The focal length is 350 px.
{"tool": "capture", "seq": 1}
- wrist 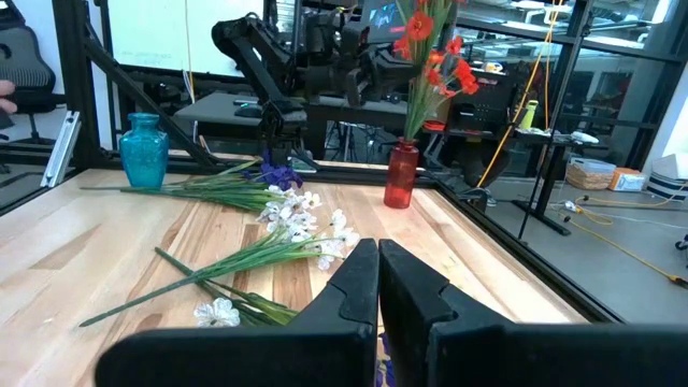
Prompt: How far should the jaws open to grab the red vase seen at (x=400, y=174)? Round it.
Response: 0.05 meters

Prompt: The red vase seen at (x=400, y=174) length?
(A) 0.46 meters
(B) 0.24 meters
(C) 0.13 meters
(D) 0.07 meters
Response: (C)

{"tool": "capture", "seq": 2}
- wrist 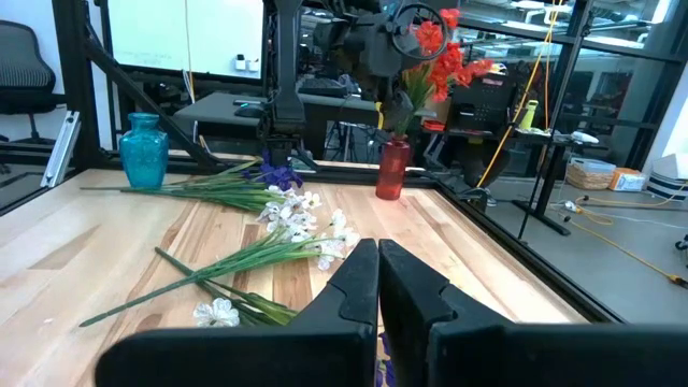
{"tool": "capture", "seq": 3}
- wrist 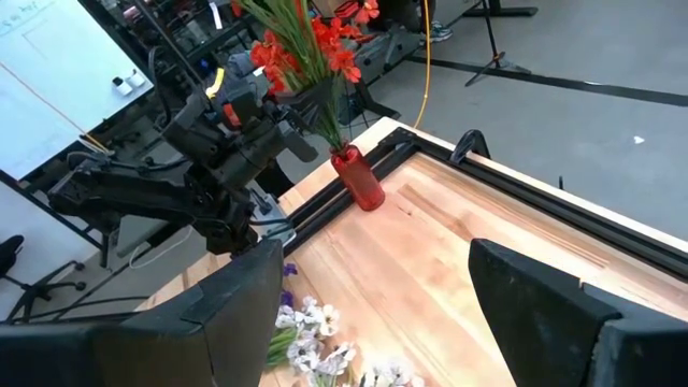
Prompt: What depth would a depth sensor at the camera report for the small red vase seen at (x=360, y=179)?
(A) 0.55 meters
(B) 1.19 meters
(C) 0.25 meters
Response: (A)

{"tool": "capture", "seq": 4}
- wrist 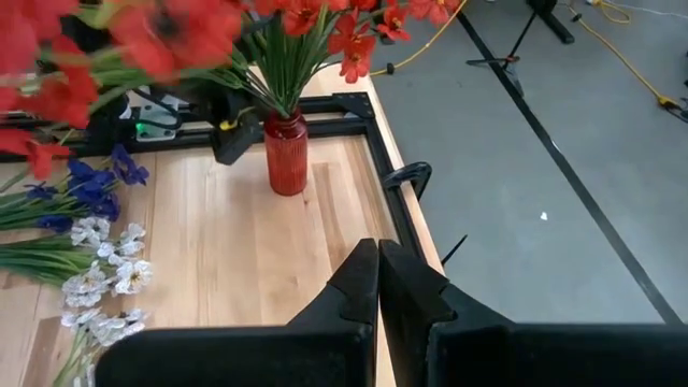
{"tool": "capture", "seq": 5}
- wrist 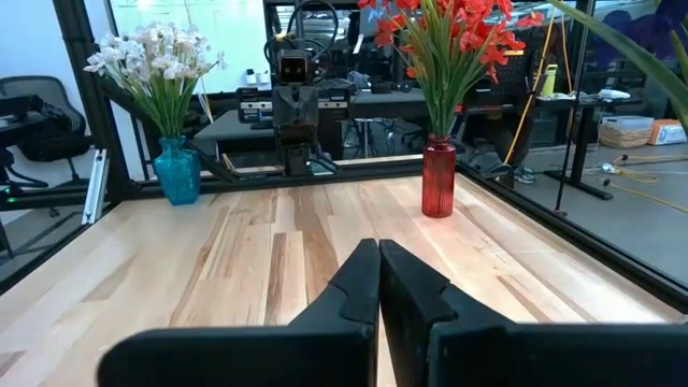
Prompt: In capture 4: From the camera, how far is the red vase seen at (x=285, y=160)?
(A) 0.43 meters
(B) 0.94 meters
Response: (A)

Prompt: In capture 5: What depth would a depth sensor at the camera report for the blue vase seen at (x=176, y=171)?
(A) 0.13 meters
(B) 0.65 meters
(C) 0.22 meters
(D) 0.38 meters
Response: (B)

